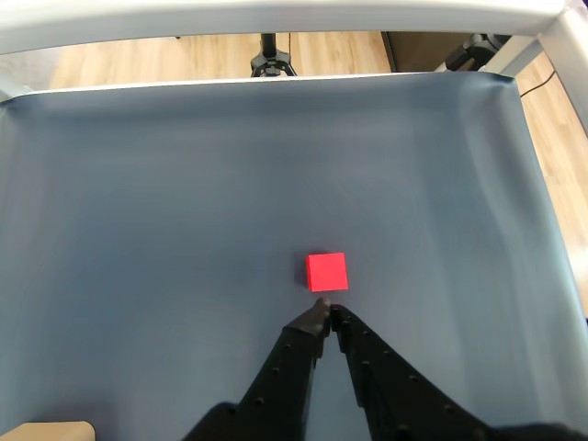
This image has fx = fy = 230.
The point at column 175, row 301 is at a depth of 16.9cm.
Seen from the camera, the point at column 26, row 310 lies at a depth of 16.3cm.
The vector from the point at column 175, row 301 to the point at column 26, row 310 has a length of 11.0cm.
